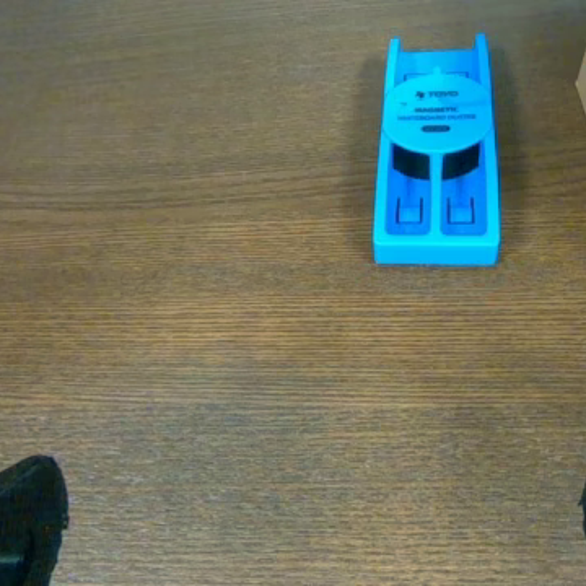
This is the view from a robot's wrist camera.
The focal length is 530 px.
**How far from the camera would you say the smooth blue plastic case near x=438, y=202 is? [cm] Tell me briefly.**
The distance between the lens and the smooth blue plastic case near x=438, y=202 is 22.6 cm.

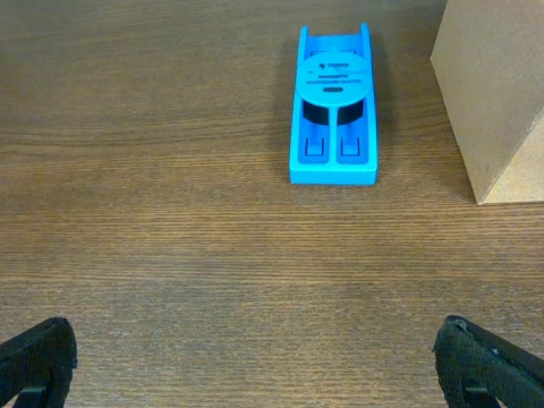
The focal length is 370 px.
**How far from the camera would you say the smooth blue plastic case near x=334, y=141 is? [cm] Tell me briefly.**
The distance between the lens and the smooth blue plastic case near x=334, y=141 is 22.7 cm.

